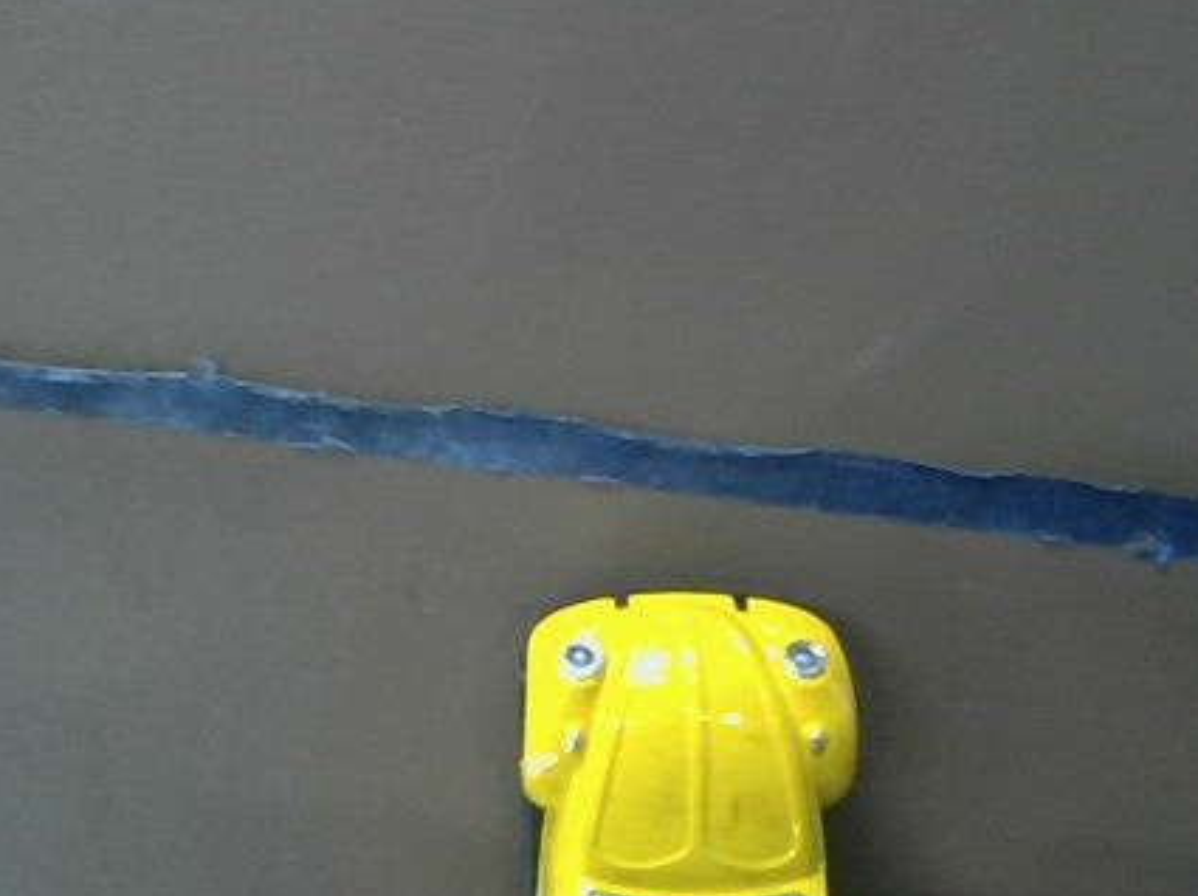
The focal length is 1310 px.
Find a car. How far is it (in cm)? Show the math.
Location: (689, 717)
Endpoints: (522, 784), (849, 784)
Size in the image = 849 - 522 = 327 px
Actual size ~ 4.6 cm
Distance from the camera = focal length * actual size / size in the image = 1310 * 4.6 / 327 = 18.4 cm
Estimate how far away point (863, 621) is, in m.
0.202
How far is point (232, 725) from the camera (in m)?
0.211
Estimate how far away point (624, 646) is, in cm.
18.5
